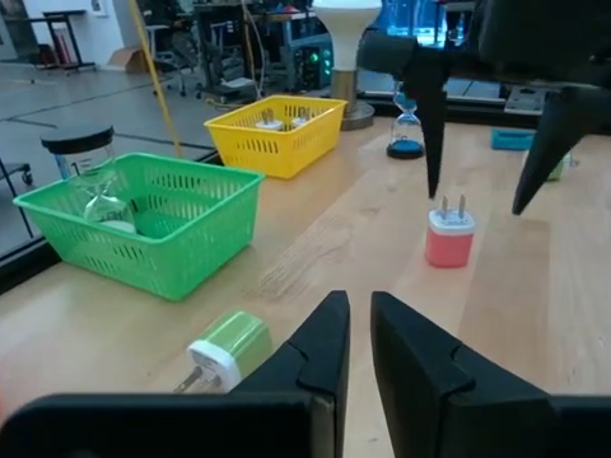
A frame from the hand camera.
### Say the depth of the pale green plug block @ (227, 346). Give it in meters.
about 0.199m

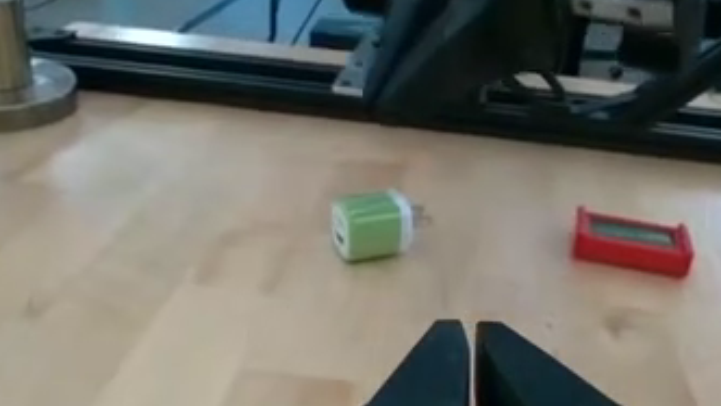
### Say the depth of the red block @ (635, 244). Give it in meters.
about 0.365m

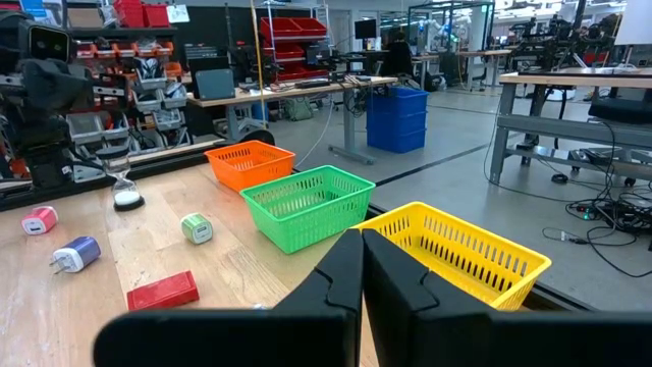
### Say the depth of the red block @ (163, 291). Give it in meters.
about 0.325m

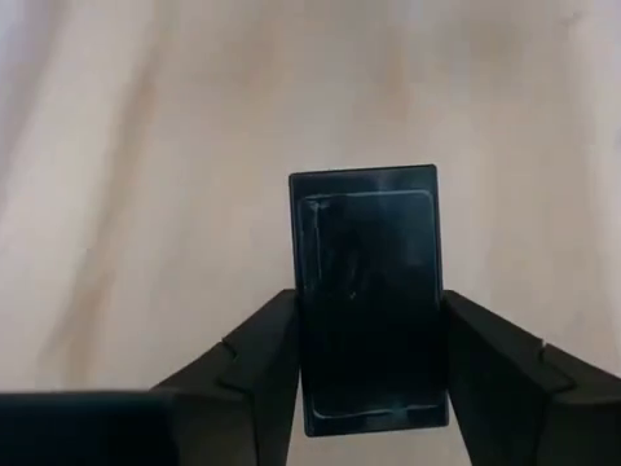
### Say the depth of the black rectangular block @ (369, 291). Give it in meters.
about 0.095m

